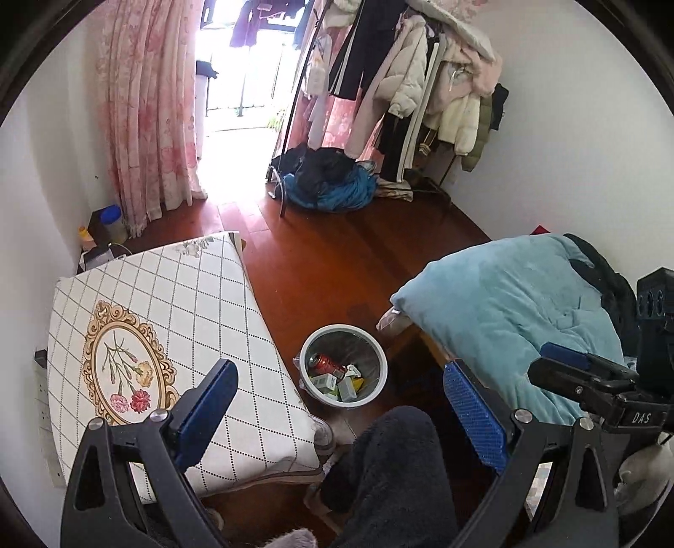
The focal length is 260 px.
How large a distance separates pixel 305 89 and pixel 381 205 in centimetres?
96.8

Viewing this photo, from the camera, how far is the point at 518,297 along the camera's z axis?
1.936 ft

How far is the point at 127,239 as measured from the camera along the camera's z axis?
102.3cm

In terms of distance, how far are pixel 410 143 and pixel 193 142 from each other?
1205 millimetres

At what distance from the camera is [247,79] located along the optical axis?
6.376ft

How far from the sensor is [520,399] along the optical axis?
45.0 centimetres

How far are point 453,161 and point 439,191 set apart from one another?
291mm

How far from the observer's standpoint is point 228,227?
1256 millimetres

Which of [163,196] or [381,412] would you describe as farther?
[163,196]

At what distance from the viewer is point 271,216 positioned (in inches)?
54.76

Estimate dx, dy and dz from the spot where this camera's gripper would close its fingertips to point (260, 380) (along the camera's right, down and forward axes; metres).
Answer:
(-0.143, 0.136, 0.302)

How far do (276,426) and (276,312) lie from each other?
2.196 feet

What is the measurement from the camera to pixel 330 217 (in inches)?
59.12

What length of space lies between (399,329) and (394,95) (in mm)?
1062

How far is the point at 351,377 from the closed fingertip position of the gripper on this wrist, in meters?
0.719

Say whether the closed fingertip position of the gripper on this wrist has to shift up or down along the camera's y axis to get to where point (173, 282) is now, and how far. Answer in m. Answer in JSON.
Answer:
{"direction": "up", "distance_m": 0.044}

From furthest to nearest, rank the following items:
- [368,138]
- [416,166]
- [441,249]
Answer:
1. [416,166]
2. [441,249]
3. [368,138]

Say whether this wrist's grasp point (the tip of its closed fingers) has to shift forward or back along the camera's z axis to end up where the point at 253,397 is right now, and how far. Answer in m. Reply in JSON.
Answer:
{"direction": "forward", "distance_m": 0.278}

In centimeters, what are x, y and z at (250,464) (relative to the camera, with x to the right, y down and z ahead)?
(-14.5, 29.1, 33.1)

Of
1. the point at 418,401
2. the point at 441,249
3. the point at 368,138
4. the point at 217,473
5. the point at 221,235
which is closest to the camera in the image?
the point at 217,473

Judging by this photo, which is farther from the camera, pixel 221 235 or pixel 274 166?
pixel 274 166

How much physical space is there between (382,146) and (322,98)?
69.1cm

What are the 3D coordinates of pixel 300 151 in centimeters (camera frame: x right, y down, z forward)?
(-22.7, -78.4, 135.4)

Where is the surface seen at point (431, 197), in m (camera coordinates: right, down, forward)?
(0.802, -0.784, 2.076)

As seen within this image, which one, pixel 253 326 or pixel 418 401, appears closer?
pixel 253 326

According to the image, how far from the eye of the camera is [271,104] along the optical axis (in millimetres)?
2277

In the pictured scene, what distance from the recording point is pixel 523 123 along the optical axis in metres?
1.211
